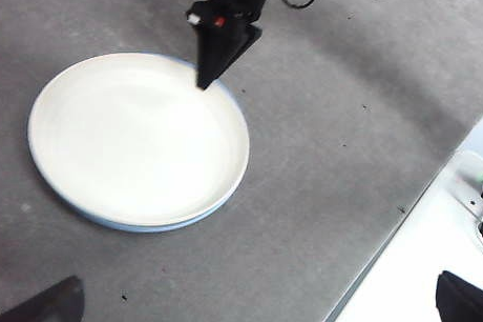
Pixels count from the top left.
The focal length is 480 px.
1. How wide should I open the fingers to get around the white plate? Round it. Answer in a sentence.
Side to side, the width of the white plate is about 23 cm.
